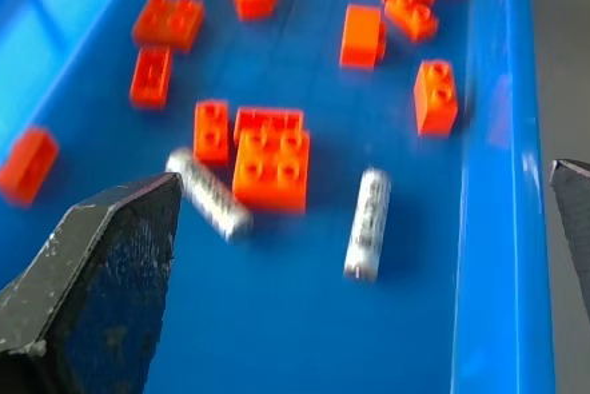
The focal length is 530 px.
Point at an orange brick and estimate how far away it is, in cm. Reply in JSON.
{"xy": [434, 92], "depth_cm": 24.0}
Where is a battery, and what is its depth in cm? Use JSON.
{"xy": [375, 187], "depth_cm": 22.1}
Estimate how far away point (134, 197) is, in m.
0.080
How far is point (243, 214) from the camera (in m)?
0.215
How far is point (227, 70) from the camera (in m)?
0.272
